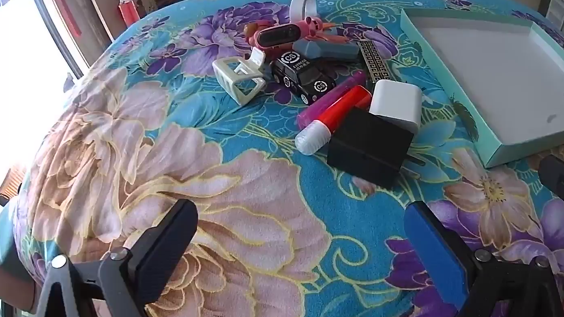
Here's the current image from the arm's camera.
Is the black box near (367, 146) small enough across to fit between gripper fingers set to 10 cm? yes
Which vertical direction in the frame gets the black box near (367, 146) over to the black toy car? up
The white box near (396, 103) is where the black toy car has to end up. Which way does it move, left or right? right
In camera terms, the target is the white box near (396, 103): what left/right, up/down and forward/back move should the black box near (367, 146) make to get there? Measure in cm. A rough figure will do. right: 3 cm; up: 3 cm; forward: 3 cm
